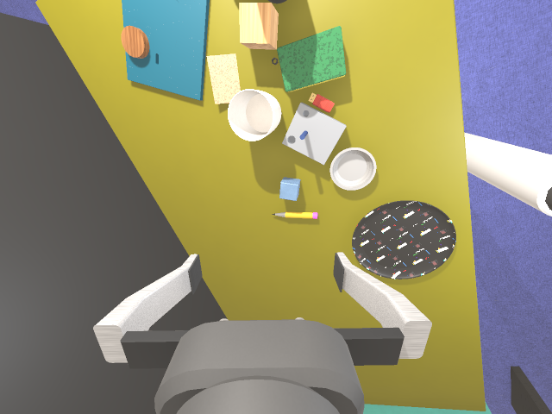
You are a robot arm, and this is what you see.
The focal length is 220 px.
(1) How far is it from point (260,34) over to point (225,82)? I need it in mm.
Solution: 111 mm
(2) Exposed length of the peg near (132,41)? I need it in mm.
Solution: 13 mm
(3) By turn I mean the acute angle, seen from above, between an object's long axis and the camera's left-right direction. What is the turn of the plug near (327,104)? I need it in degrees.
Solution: 25°
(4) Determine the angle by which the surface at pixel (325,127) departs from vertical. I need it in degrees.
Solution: 90°
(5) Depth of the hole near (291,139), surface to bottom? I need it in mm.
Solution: 16 mm
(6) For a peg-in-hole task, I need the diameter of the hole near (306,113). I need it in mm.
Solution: 11 mm
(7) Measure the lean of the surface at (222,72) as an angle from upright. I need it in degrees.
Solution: 75°
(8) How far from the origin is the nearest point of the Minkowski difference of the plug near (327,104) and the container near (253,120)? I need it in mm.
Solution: 52 mm
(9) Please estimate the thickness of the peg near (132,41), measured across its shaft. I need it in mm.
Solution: 48 mm
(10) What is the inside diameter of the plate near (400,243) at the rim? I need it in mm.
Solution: 193 mm
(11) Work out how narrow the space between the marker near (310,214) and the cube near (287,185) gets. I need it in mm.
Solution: 40 mm
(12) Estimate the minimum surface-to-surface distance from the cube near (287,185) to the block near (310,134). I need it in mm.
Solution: 55 mm
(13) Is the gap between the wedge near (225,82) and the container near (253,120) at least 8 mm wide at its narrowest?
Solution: yes
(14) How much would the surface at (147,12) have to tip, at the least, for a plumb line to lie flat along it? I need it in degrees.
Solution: 90°
